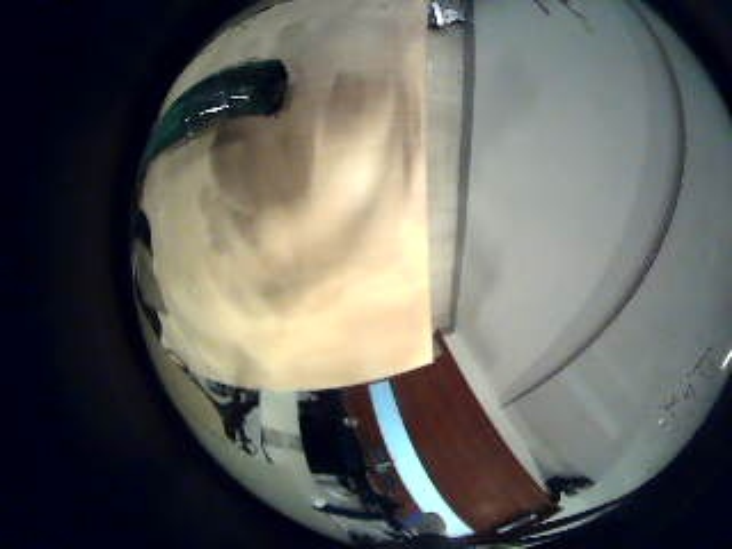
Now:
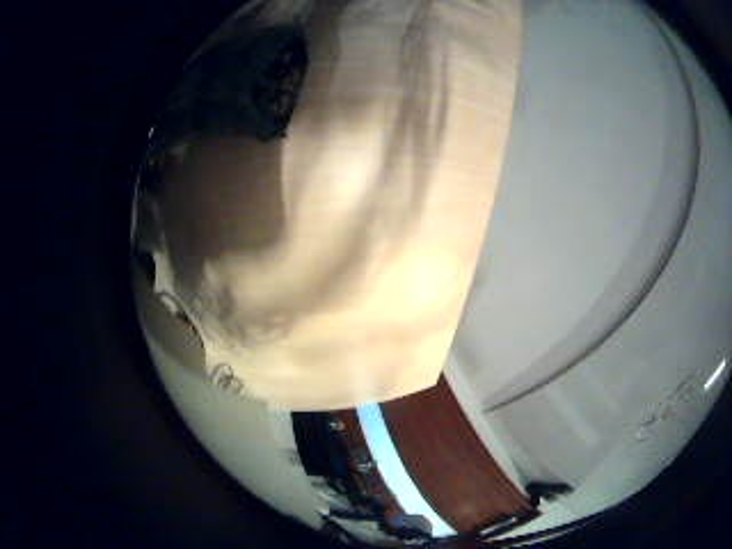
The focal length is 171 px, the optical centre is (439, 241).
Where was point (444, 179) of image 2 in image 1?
[373, 131]
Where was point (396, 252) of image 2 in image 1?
[348, 186]
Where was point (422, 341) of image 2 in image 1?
[392, 288]
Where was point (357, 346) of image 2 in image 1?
[332, 283]
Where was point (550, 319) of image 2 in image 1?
[558, 301]
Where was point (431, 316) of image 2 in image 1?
[392, 255]
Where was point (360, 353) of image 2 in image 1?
[336, 293]
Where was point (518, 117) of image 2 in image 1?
[504, 105]
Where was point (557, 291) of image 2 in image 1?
[562, 271]
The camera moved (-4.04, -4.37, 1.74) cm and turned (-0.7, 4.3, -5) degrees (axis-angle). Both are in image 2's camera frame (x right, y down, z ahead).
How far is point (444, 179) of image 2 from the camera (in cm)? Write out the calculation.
Match in image 1: (373, 131)
Lens distortion: too large to triangulate
Estimated depth: about 6.2 cm
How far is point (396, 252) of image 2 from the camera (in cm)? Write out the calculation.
Match in image 1: (348, 186)
Lens distortion: too large to triangulate
Estimated depth: about 7.0 cm
